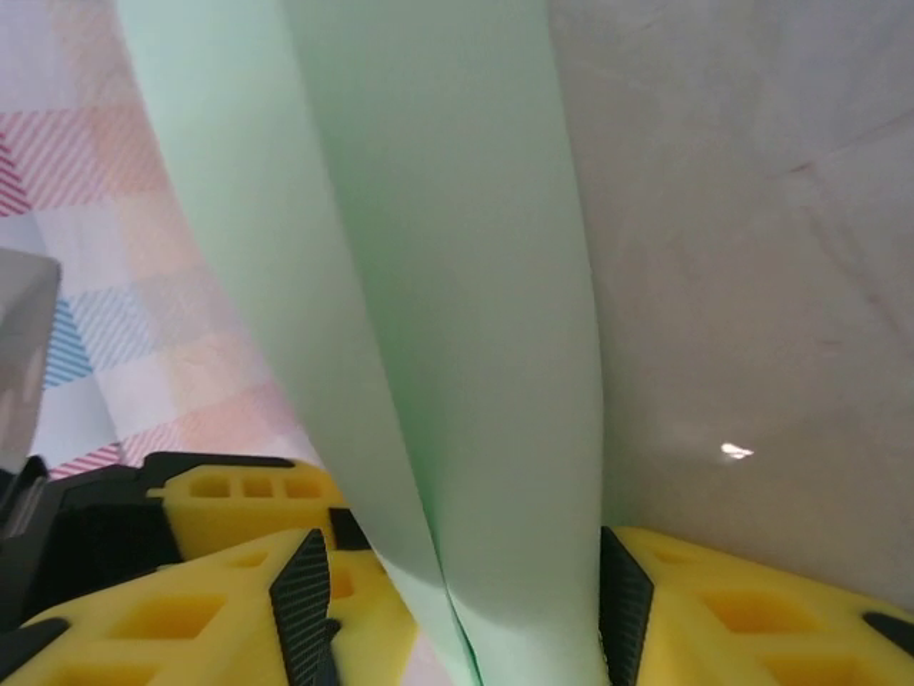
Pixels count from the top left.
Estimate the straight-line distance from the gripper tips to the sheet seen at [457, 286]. 0.045 m.
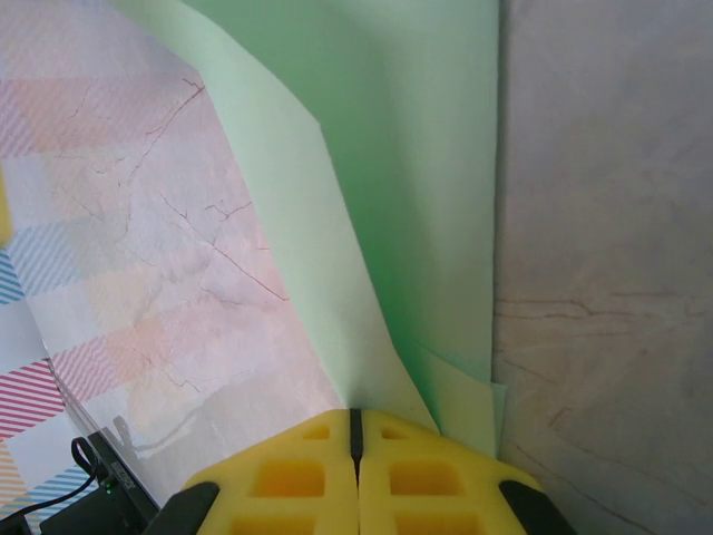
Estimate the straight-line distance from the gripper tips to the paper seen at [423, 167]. 0.059 m.
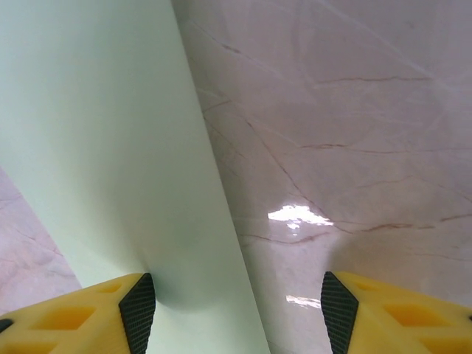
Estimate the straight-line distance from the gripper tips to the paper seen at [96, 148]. 0.067 m.
